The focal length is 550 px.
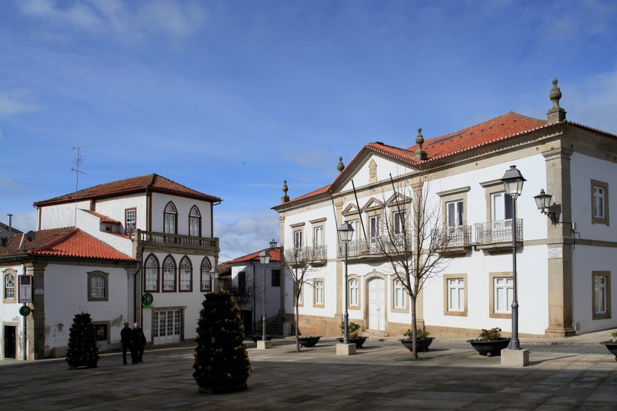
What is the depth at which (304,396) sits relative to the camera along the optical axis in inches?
428

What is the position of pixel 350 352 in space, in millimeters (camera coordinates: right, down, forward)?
(1469, 5084, 19172)

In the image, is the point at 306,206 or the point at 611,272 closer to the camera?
the point at 611,272

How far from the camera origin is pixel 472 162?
23375 millimetres

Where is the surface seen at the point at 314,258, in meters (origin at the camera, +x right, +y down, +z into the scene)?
(0.34, 3.11, 32.53)

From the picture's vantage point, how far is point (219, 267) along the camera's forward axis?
5100cm

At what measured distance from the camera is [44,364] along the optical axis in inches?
917

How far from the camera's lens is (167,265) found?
111 feet

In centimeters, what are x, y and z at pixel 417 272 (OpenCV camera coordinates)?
(328, 202, 1670)

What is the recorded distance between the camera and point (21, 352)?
2642 centimetres

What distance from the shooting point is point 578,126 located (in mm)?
19938

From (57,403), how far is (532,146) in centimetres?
1762

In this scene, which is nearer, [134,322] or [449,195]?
[449,195]

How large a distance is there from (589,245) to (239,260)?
29.0 metres

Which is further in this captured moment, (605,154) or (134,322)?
(134,322)

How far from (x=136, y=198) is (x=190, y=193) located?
3.46 metres

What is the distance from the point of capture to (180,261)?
34.6m

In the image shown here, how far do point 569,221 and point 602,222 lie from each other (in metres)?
2.51

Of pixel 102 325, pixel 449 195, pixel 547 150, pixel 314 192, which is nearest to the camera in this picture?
pixel 547 150

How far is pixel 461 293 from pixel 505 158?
19.9ft

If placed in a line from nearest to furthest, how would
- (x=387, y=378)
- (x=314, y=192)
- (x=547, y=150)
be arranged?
1. (x=387, y=378)
2. (x=547, y=150)
3. (x=314, y=192)

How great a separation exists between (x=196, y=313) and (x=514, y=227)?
2589 centimetres

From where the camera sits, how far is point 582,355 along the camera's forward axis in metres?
14.8
